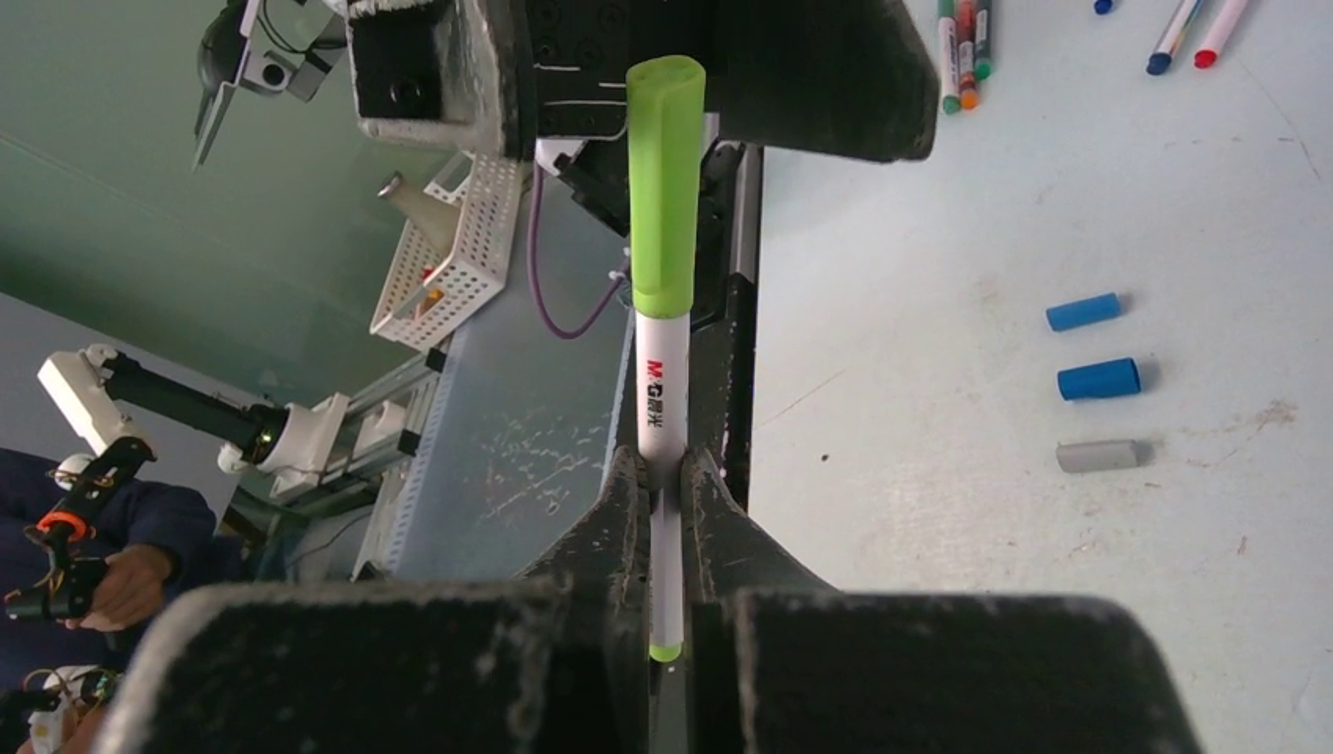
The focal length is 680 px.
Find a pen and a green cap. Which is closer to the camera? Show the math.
Pen: at (1168, 46), depth ≈ 36.2 cm
Green cap: at (664, 82), depth ≈ 10.0 cm
Depths: 10.0 < 36.2
Closer to the camera: green cap
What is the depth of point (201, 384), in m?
1.944
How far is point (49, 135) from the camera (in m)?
1.335
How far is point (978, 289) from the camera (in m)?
0.389
